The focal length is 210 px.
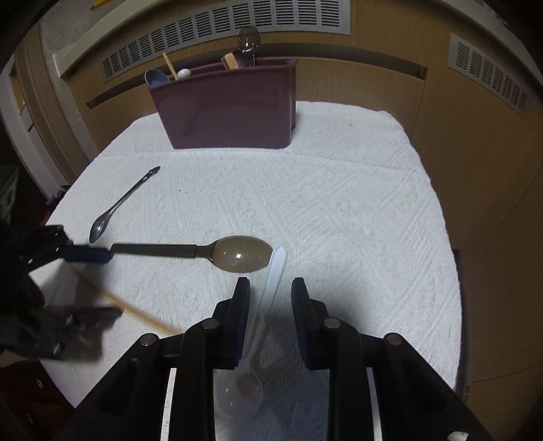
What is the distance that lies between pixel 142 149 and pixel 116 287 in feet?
0.835

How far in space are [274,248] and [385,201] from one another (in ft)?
0.387

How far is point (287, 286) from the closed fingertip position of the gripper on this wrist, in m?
0.017

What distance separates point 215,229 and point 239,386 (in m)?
0.126

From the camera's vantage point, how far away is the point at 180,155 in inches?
10.19

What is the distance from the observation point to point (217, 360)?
6.7cm

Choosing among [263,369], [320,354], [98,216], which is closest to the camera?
[320,354]

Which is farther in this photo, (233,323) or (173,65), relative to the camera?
(173,65)

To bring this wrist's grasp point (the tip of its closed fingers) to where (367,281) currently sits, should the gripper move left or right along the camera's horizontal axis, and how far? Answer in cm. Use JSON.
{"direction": "right", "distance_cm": 7.0}

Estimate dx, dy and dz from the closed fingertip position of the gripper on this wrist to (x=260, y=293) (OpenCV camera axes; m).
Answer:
(-0.008, 0.008, 0.012)

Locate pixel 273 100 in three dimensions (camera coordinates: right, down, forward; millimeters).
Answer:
(3, -137, 191)

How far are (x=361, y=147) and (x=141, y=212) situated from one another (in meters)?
0.276

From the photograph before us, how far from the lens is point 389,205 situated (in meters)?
0.177

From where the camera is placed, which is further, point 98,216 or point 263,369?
point 98,216

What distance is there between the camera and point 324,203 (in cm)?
18.5

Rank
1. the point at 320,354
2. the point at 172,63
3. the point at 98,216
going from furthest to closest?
the point at 172,63
the point at 98,216
the point at 320,354

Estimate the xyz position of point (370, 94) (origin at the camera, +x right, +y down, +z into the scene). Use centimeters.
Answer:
(18.4, -25.0, 29.4)

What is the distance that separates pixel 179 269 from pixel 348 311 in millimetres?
132

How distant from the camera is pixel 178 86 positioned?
0.186 m

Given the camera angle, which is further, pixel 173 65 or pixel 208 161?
pixel 173 65

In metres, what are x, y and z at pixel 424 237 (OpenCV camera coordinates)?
(0.139, 0.007, 0.152)

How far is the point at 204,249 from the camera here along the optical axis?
0.165 m

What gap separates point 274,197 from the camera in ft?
0.634

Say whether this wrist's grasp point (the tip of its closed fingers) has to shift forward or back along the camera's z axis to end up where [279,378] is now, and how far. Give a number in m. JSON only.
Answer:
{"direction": "back", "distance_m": 0.024}

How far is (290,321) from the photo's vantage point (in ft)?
0.420

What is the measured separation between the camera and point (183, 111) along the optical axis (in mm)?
216

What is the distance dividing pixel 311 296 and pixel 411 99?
1.315 feet
